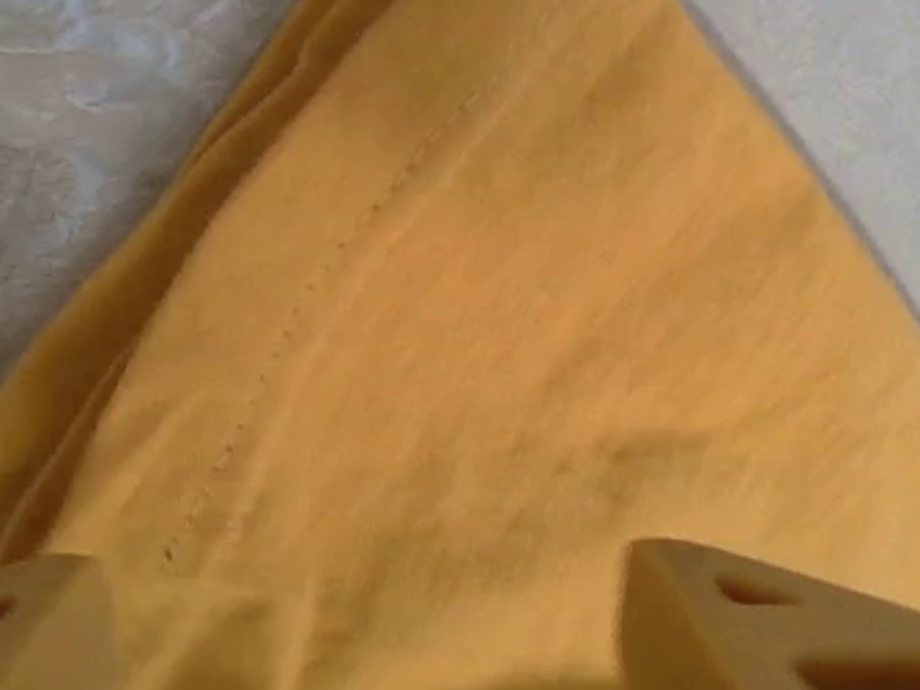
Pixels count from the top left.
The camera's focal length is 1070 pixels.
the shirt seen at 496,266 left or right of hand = right
